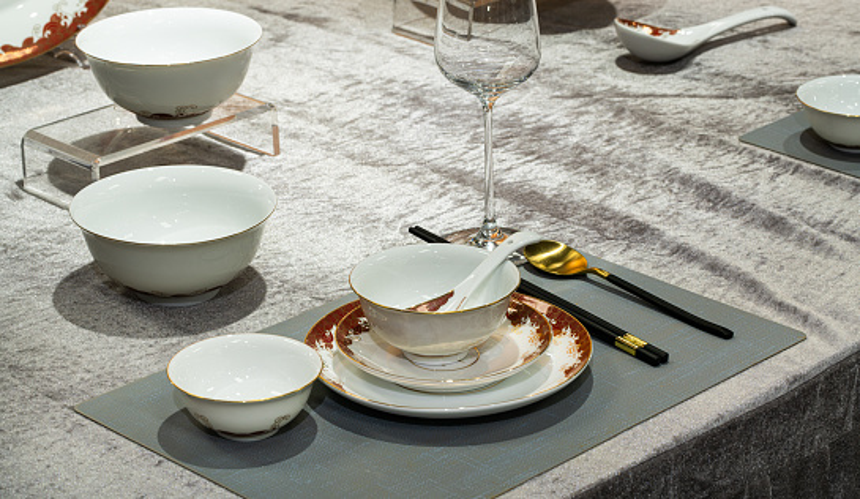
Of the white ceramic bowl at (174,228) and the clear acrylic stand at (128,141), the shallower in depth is the white ceramic bowl.
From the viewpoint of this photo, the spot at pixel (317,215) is 1.44 m away.
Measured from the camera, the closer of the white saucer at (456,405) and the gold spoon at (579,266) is the white saucer.
